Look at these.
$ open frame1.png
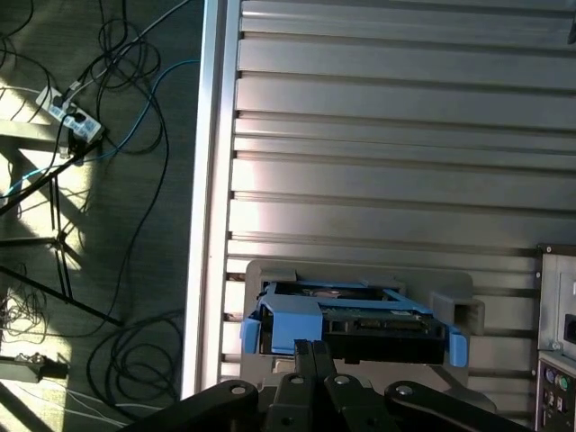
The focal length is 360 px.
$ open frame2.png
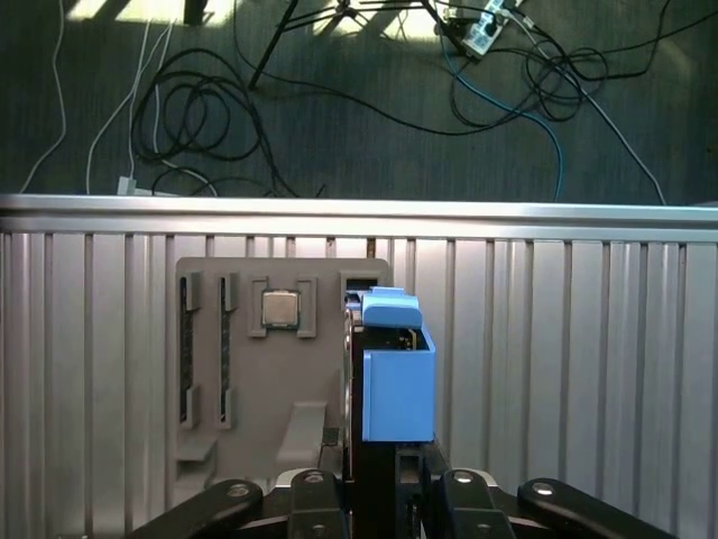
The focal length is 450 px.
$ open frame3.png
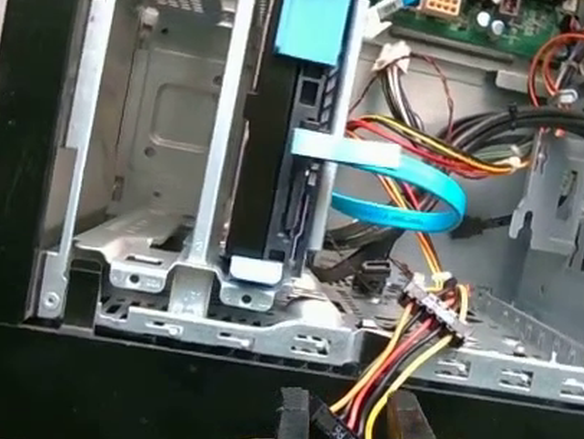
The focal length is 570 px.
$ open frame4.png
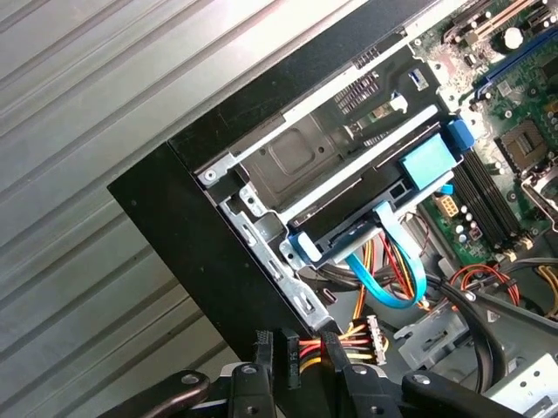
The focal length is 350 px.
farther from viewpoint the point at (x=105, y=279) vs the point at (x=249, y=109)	The point at (x=105, y=279).
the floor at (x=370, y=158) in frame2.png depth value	1274 mm.
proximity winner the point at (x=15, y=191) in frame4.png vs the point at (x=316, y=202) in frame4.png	The point at (x=316, y=202) in frame4.png.
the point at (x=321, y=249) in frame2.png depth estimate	439 mm.
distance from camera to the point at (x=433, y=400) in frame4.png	97 mm.
